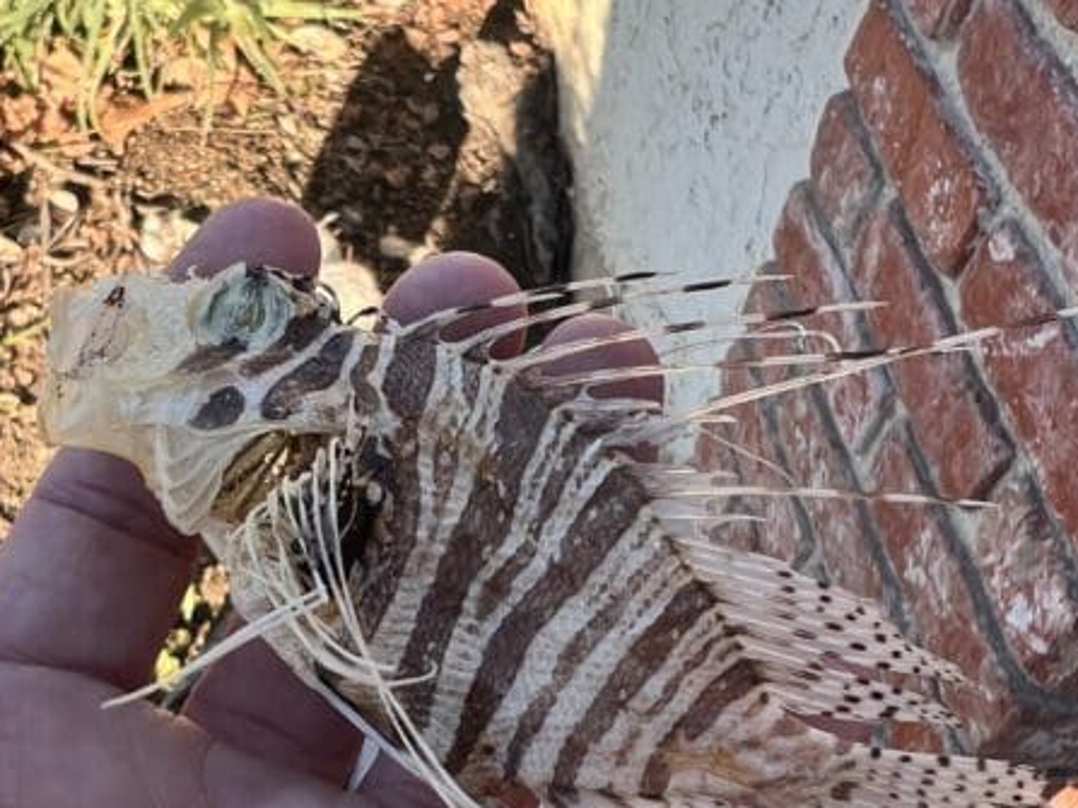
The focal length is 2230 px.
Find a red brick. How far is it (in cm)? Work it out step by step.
Pixel: (939, 594)
Edges: (881, 447), (997, 734)
Size in pixels = √((997 − 881)² + (734 − 447)²) = 310 px
Actual size ≈ 15.0 cm
Depth = focal length × actual size / size in pixels = 2230 × 15.0 / 310 = 107.9 cm
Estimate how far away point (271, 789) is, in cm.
102.1
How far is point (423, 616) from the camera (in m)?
0.95
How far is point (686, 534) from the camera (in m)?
0.96
